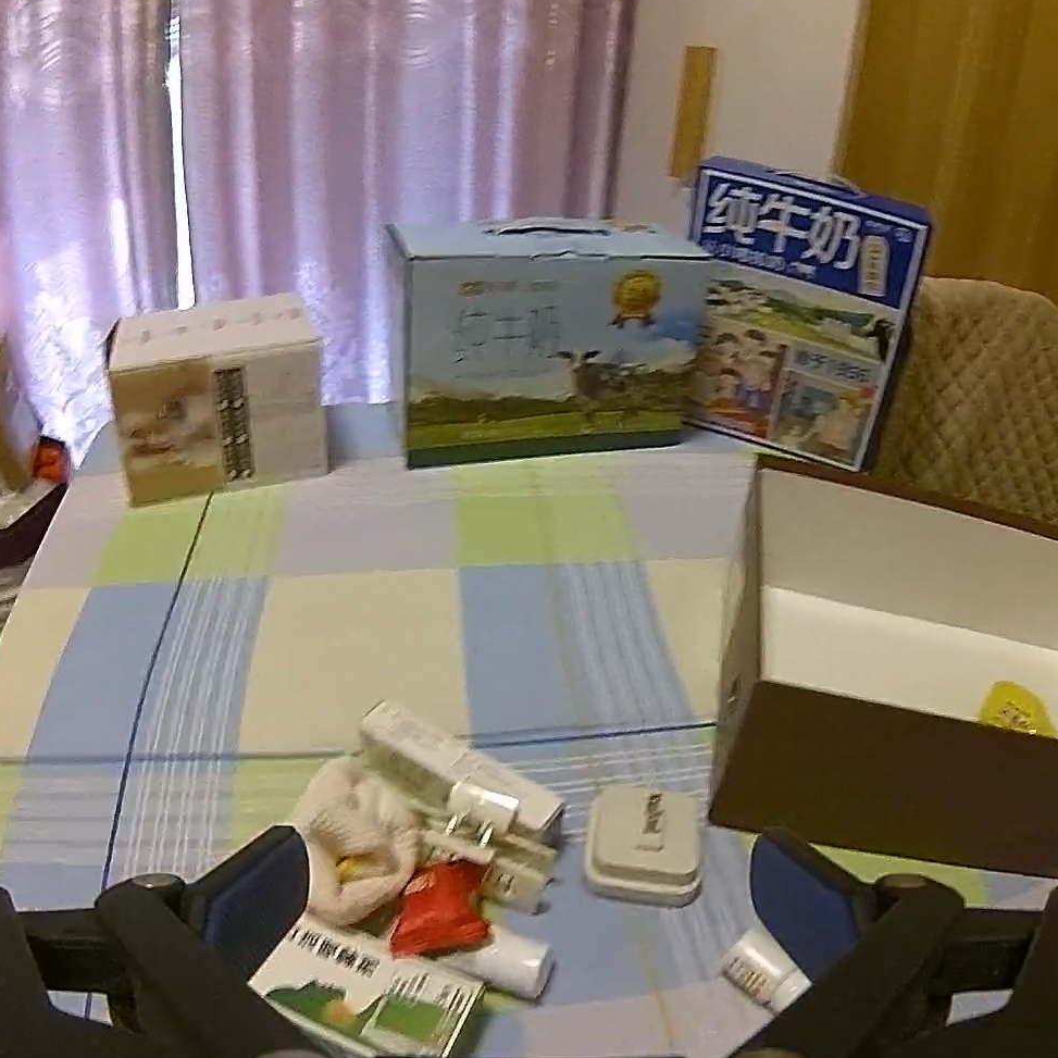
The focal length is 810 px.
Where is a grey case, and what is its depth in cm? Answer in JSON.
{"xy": [642, 848], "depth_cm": 41.3}
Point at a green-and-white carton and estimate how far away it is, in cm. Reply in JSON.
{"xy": [368, 987], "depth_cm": 33.9}
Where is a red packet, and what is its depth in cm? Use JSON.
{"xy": [438, 908], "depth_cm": 36.4}
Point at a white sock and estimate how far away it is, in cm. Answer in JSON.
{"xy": [364, 831], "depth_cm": 37.0}
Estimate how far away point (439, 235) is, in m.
0.632
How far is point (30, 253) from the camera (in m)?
1.255
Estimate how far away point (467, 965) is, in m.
0.363
